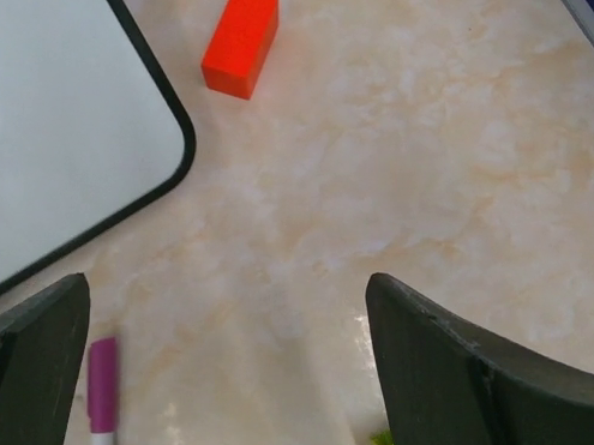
Gripper needs to go left or right to reach the marker at column 103, row 372?
=> Left
How far does the camera sit from the marker at column 103, row 372? Roughly is fine.
=> 239mm
How much distance separates the camera from the orange block at column 249, row 22? Roughly is fine.
=> 265mm
How far is the orange block at column 249, row 22 laterally from where the fingertips are? Roughly is fine.
=> 7mm to the right
